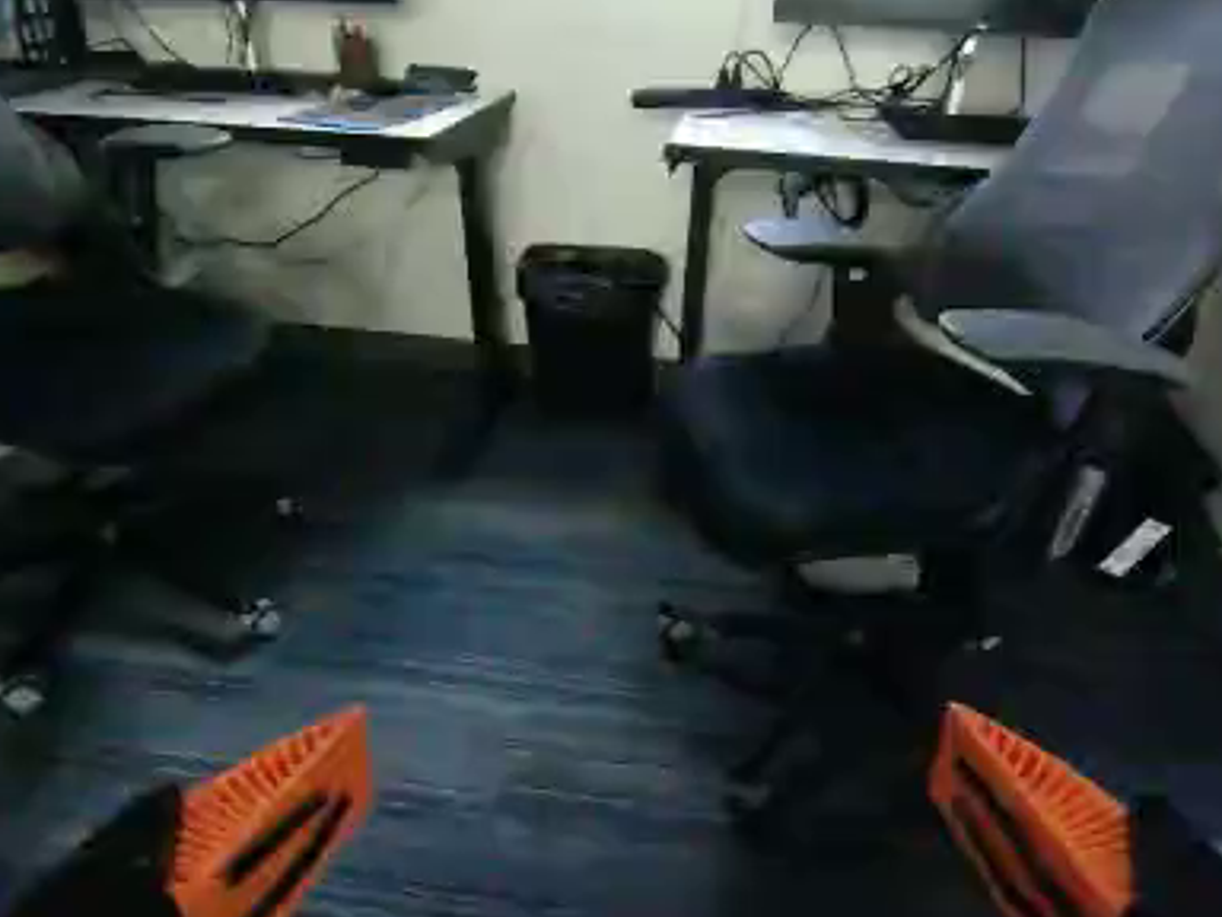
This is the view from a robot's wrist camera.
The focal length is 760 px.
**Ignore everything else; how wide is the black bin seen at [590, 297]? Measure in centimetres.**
32.5cm.

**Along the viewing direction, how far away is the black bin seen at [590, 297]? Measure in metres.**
1.898m.

